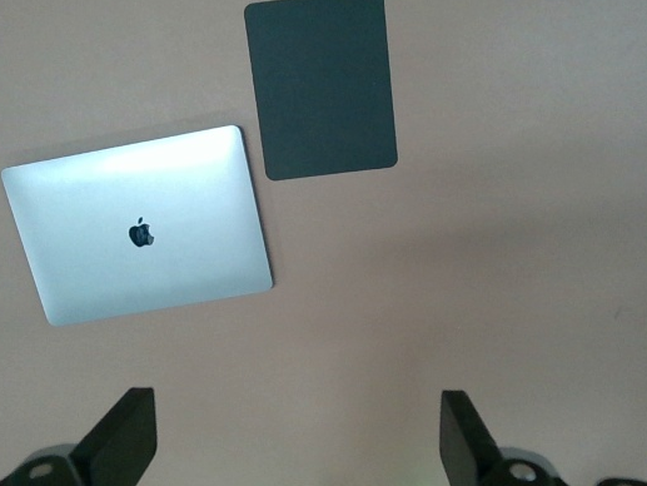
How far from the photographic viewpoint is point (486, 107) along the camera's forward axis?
585mm

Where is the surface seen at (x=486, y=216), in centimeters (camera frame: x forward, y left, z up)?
(61.6, -20.8, 3.4)

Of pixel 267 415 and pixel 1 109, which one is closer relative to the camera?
pixel 1 109

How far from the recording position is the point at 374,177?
0.605 m

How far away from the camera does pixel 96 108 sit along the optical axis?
58.7 cm

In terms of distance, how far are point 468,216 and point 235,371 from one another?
0.373 m

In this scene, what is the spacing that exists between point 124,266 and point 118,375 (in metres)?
0.158

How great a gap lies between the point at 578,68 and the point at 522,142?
108 mm

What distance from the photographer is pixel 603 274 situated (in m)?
0.634

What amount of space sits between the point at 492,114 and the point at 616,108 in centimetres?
15.4

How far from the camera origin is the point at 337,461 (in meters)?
0.698

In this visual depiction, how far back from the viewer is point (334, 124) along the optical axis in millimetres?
589

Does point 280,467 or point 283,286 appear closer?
point 283,286

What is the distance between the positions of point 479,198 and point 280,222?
25.4 cm

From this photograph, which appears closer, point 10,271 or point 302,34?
point 302,34

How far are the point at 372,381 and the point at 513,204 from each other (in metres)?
0.301

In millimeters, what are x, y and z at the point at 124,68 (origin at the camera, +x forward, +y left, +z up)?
(576, 239, 209)

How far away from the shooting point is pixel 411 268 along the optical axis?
632 mm

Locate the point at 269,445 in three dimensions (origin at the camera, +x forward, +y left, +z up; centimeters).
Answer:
(69.2, 7.6, -28.6)

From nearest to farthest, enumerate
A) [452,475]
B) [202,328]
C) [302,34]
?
[452,475], [302,34], [202,328]

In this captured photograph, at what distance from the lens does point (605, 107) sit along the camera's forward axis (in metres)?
0.585

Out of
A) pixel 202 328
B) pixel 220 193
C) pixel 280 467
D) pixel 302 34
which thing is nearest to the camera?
pixel 302 34

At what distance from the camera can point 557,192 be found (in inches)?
23.98
